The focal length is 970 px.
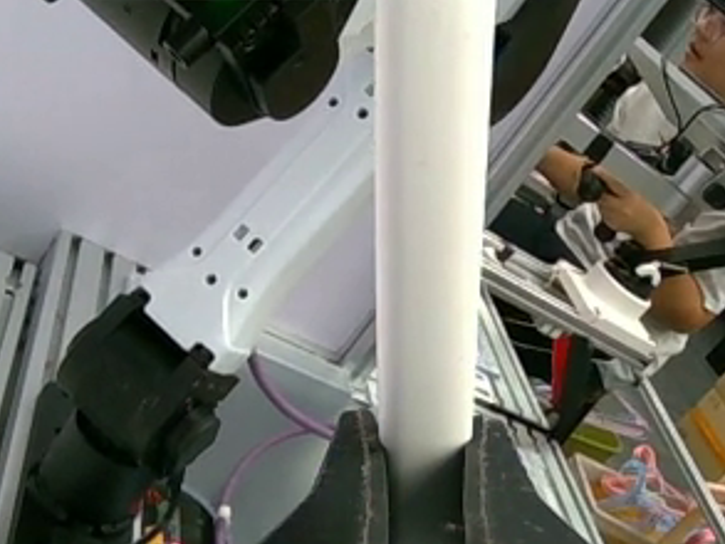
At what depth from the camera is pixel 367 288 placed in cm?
91.4

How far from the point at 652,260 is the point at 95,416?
1.14m

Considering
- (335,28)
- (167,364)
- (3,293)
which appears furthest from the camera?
(3,293)

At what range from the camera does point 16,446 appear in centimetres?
62.5

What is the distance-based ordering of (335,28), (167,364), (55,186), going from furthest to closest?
(55,186) → (167,364) → (335,28)

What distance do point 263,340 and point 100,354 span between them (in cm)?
37.2

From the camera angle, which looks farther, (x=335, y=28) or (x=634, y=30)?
(x=634, y=30)

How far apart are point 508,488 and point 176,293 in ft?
1.42

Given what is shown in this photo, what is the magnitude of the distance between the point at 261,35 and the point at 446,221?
0.19 meters

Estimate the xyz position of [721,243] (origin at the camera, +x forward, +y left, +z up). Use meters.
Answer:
(1.494, -0.572, 0.045)

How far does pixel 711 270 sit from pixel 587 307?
257mm

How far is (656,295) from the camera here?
1.58m

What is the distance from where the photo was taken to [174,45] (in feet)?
0.98

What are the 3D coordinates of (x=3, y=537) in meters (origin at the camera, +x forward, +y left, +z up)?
(0.554, 0.201, -0.150)

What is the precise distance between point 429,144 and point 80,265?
76.6 cm

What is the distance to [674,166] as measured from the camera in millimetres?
1002

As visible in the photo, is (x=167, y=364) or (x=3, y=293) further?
(x=3, y=293)

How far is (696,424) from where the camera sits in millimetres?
4098

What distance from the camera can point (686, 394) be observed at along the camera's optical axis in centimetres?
420.1

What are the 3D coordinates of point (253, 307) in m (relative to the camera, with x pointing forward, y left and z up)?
(0.523, 0.057, -0.020)

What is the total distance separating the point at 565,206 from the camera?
163.2cm

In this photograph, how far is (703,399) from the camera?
418.1cm

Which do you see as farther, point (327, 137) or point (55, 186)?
point (55, 186)
